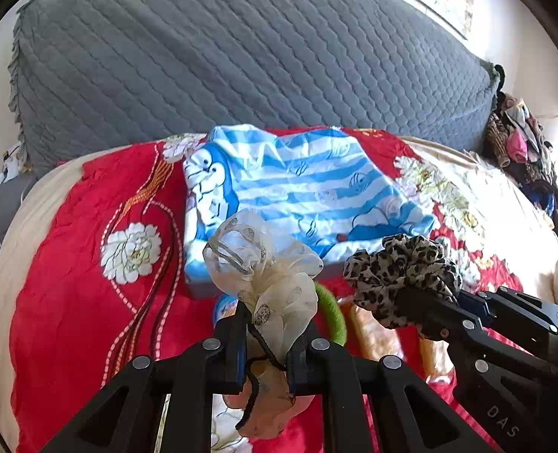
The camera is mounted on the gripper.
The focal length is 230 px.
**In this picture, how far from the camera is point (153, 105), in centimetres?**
45.1 centimetres.

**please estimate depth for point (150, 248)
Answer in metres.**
0.257 metres.

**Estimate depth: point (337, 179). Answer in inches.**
15.3 inches.

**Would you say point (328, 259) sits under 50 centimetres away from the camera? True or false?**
True.

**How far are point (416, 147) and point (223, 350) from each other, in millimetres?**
784 millimetres.

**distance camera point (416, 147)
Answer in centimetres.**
62.4 centimetres.

